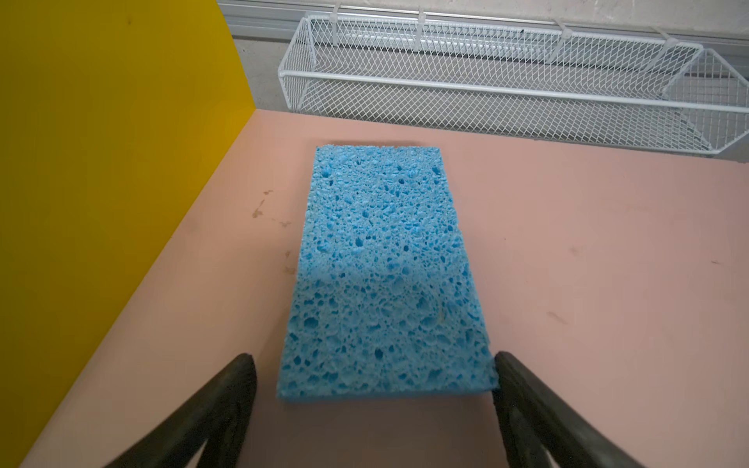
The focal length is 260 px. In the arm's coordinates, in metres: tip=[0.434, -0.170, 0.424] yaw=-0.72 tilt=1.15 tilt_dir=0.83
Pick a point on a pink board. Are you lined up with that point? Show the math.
Pink board: pixel (588, 242)
Where the gripper would land if lowered straight down: (372, 373)
Gap right in the picture ≈ 0.116 m
Gap up in the picture ≈ 0.059 m
Picture right, in the arm's axes = (cos(yaw), sin(yaw)) = (cos(-0.72), sin(-0.72)) = (0.752, -0.659)
Picture up, in the arm's axes = (-sin(yaw), cos(yaw)) = (0.659, 0.752)
Move = gap right × picture right + gap up × picture up = 0.116 × (0.752, -0.659) + 0.059 × (0.659, 0.752) = (0.126, -0.032) m
New position = tip + move = (0.434, -0.170) + (0.126, -0.032) = (0.560, -0.202) m
Distance to move = √(0.126² + (-0.032)²) = 0.130 m
Lined up (within 0.02 m)? 0.130 ≥ 0.02, so no
